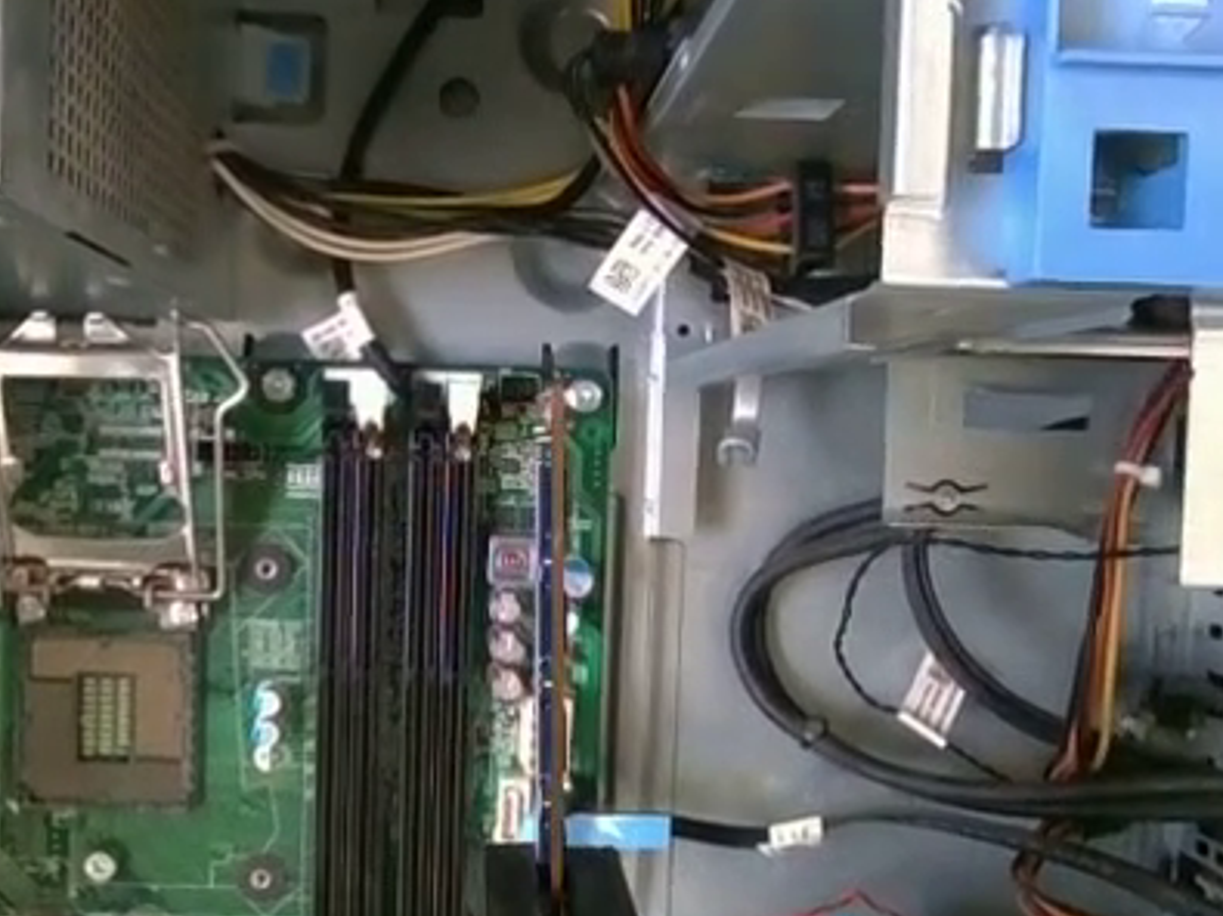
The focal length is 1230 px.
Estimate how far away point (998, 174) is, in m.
0.14
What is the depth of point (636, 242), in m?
0.26
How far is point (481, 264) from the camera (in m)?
0.30
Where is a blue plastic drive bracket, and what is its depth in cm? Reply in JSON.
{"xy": [1181, 29], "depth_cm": 13.9}
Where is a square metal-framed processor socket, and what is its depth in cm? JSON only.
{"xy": [109, 694], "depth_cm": 29.0}
